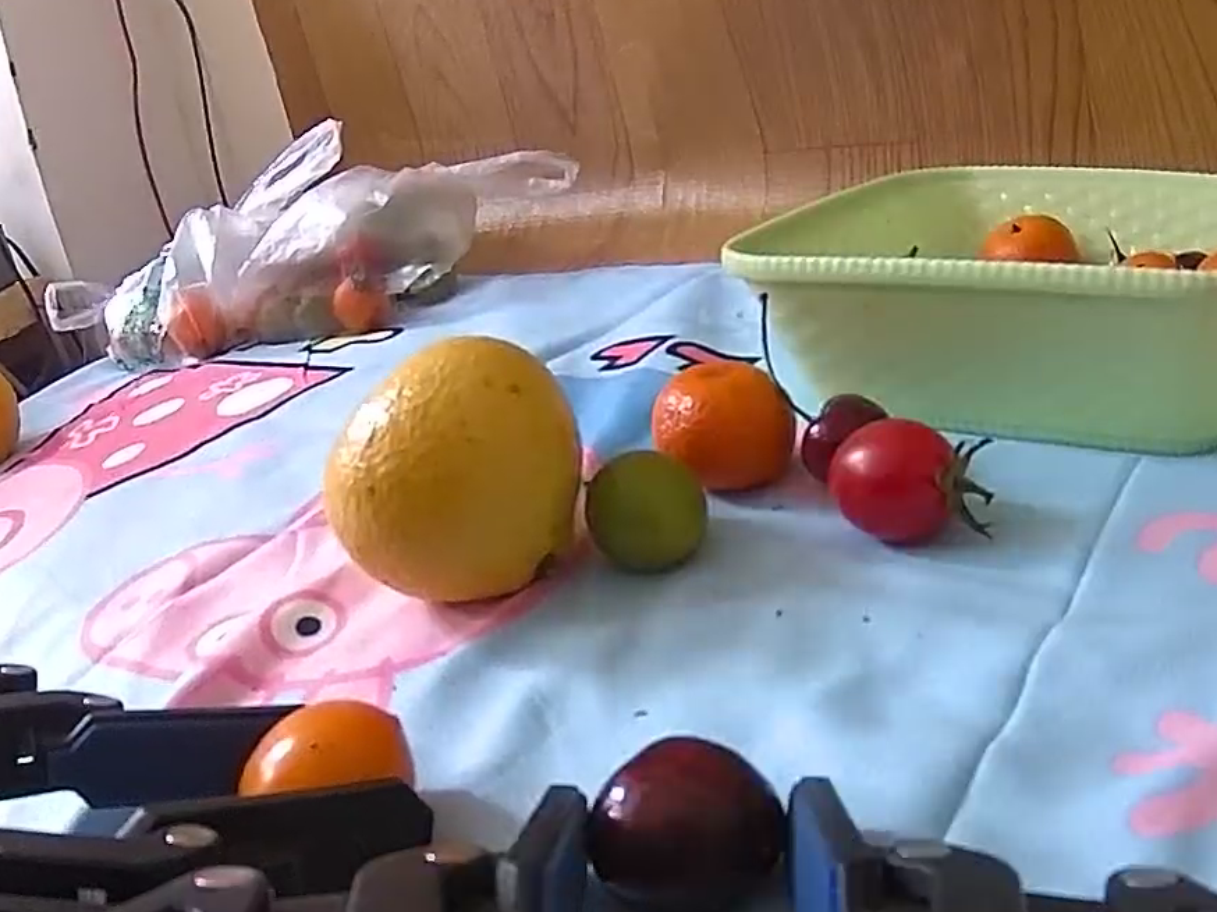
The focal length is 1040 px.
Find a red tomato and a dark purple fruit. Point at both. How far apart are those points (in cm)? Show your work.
Red tomato: at (897, 479), depth: about 23.0 cm
Dark purple fruit: at (688, 830), depth: about 13.6 cm
Difference across the image: about 7.2 cm
Depth difference = 23.0 - 13.6 = 9.4 cm
Total distance = sqrt(difference across the image^2 + depth difference^2) = sqrt(7.2^2 + 9.4^2) = 11.8 cm
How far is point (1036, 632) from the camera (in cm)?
20.1
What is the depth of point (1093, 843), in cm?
15.1
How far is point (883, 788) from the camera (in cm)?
17.3
